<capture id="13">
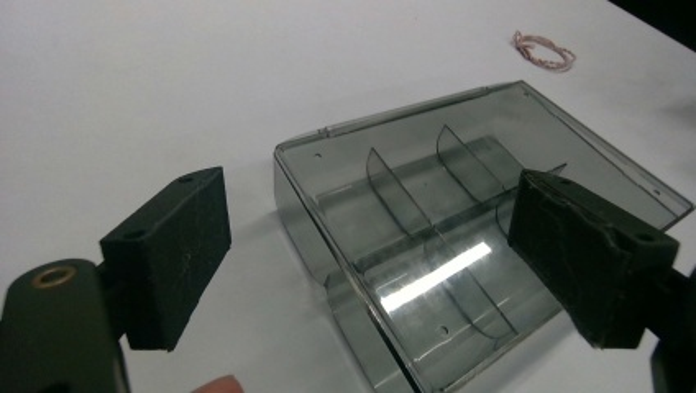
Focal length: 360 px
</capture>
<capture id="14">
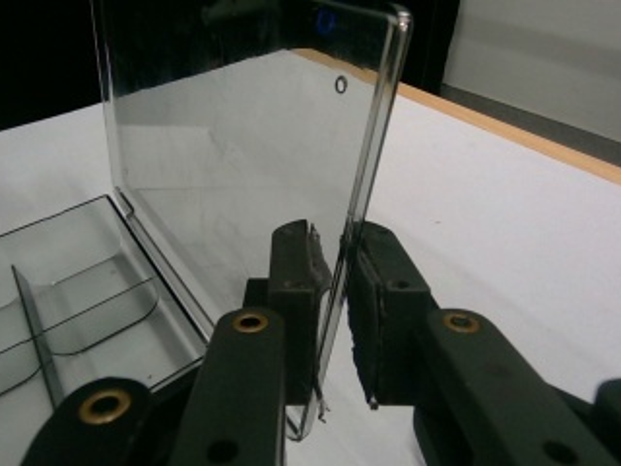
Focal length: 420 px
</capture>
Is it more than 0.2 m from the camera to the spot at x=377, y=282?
no
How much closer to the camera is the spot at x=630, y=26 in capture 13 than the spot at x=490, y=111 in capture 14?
1.140 m
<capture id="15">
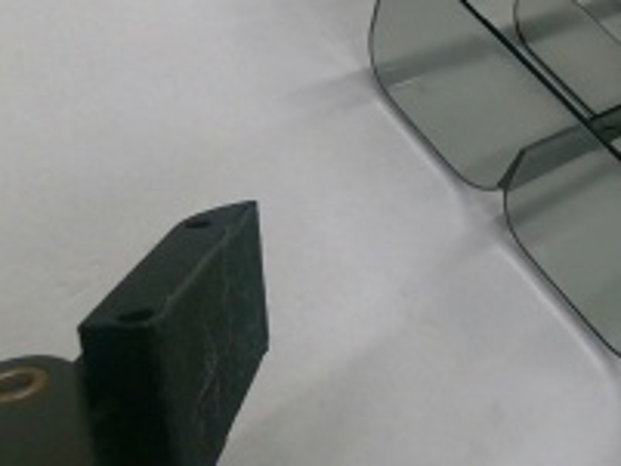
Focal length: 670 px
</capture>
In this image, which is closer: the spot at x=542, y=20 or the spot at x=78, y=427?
the spot at x=78, y=427
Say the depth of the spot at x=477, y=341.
roughly 0.154 m
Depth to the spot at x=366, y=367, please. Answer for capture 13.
roughly 0.155 m
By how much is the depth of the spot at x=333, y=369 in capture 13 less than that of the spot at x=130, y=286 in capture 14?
0.085 m
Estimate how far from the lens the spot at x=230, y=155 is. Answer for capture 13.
roughly 0.222 m
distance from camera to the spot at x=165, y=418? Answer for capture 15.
roughly 0.077 m
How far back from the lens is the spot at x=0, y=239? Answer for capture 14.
roughly 0.212 m
